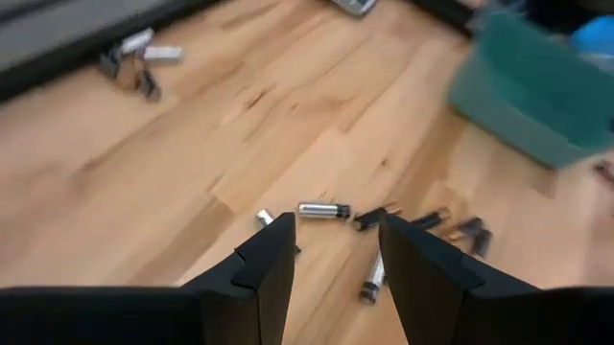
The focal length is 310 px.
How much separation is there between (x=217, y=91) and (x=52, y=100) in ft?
0.50

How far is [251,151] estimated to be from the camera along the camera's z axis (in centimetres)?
31.4

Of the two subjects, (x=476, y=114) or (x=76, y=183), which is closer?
(x=76, y=183)

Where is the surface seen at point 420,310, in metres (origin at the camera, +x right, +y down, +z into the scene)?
(0.027, 0.033, 0.076)

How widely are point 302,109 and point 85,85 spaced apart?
22.2cm

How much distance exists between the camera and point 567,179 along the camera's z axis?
400 mm

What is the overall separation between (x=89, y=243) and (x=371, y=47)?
407mm

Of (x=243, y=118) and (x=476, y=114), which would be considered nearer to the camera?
(x=243, y=118)

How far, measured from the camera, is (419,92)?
419 millimetres

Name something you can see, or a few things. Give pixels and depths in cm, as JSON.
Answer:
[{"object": "teal bin", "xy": [532, 86], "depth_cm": 46.1}]

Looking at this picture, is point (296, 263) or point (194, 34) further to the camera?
point (194, 34)

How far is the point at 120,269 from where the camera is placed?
0.23 meters

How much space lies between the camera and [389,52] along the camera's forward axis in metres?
0.45

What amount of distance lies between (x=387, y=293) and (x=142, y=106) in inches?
11.64

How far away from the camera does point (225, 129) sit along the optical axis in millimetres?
320

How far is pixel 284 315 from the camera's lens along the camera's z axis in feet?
0.28

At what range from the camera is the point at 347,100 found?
380 millimetres

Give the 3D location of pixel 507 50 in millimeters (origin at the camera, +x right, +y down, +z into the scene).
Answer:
(288, -183, 449)
